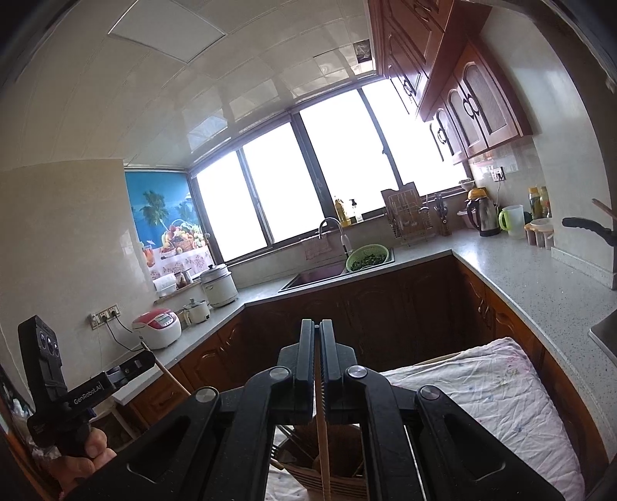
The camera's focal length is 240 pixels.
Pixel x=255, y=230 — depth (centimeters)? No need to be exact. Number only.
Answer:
232
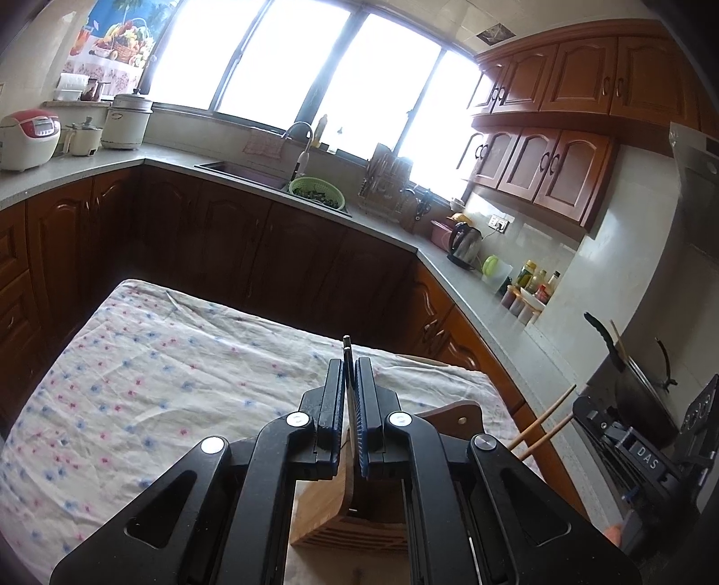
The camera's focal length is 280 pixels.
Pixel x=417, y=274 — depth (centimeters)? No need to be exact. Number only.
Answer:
123
